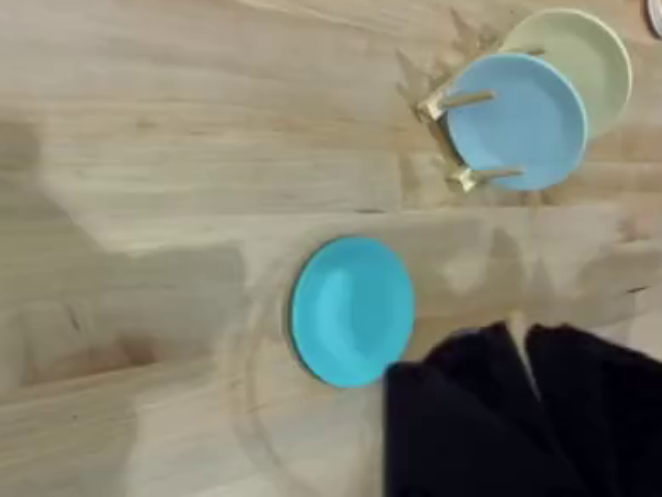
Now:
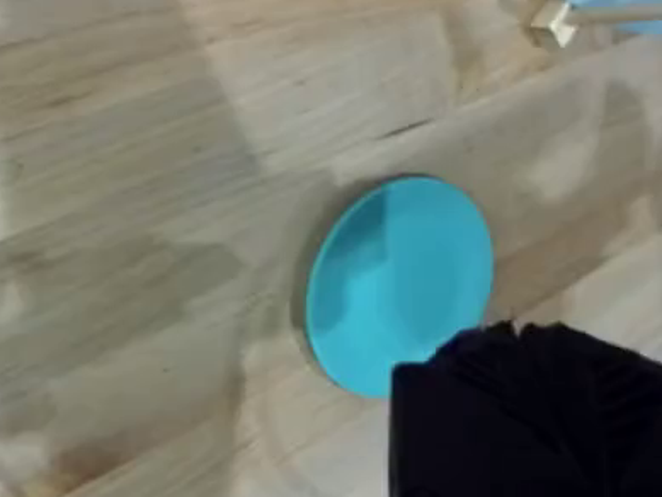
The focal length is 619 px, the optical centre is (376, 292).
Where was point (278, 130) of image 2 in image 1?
[299, 186]
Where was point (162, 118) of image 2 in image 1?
[241, 159]
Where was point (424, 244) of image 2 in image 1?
[372, 285]
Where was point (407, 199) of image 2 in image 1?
[366, 252]
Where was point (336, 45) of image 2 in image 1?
[338, 152]
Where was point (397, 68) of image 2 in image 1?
[370, 176]
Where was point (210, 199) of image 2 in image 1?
[254, 212]
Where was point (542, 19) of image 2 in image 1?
[455, 174]
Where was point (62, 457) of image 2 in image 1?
[125, 340]
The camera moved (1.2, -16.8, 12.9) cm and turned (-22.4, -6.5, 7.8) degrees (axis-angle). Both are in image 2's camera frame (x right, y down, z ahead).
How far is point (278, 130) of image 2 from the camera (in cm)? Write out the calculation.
Same point in image 1: (299, 186)
Lens distortion: small
Without the rotation = (299, 186) rotated by (22.4, 6.5, -7.8) degrees = (330, -84)
Parallax in y = -84 - 130 = -214 px
Pixels from centre = -84 - 292 = -376 px
Depth = (focal length * move down - pixels from centre * move ahead) / parallax = (619 * (-16.8) - (-376) * 12.9) / (-214) = (-10399.2 - (-4850.4)) / (-214) = -5548.8 / (-214) = 25.9 cm
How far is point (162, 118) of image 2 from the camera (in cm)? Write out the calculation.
Same point in image 1: (241, 159)
Lens distortion: small
Without the rotation = (241, 159) rotated by (22.4, 6.5, -7.8) degrees = (259, -107)
Parallax in y = -107 - 118 = -225 px
Pixels from centre = -107 - 292 = -399 px
Depth = (focal length * move down - pixels from centre * move ahead) / parallax = (619 * (-16.8) - (-399) * 12.9) / (-225) = (-10399.2 - (-5147.1)) / (-225) = -5252.1 / (-225) = 23.3 cm
